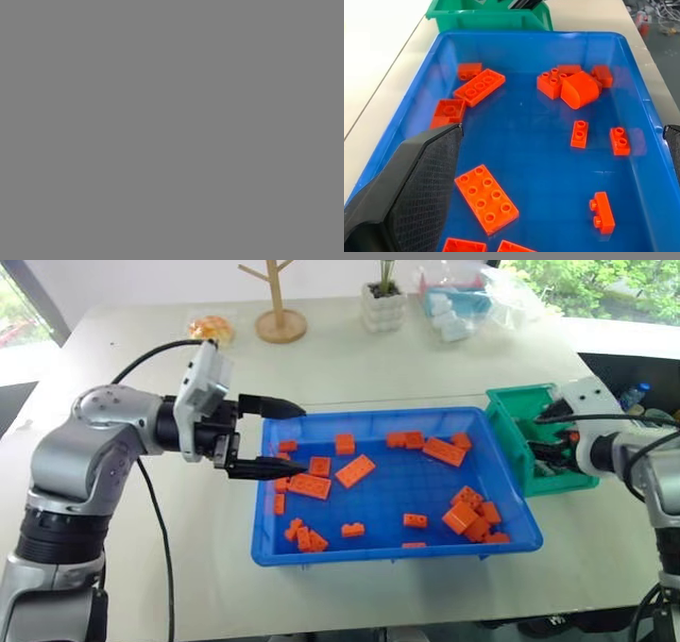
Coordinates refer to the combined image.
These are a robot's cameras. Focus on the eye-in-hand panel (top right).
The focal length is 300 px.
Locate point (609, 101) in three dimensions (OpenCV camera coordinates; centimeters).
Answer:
(11.6, -2.9, 34.0)

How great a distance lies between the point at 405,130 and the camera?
0.271 metres

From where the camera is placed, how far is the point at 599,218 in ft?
0.769

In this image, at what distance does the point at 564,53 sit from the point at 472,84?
12.3 cm

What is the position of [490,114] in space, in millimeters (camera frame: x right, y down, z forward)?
(-24, -13, 338)

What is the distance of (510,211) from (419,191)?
18.3 centimetres

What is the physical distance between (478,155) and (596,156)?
117mm

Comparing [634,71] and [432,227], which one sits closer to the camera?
[432,227]

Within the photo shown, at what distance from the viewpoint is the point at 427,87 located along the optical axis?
0.316m

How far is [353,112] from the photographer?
36.6 centimetres

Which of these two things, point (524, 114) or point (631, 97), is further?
point (524, 114)

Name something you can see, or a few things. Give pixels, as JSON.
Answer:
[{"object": "green bin", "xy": [466, 14]}]

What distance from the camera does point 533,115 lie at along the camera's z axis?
1.093 ft

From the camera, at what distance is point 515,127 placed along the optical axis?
0.322m

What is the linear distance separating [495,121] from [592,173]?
0.393 feet

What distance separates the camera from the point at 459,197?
0.267m

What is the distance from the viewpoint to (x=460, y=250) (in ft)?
0.739

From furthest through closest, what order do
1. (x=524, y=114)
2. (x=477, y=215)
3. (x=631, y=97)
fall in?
(x=524, y=114) > (x=631, y=97) > (x=477, y=215)
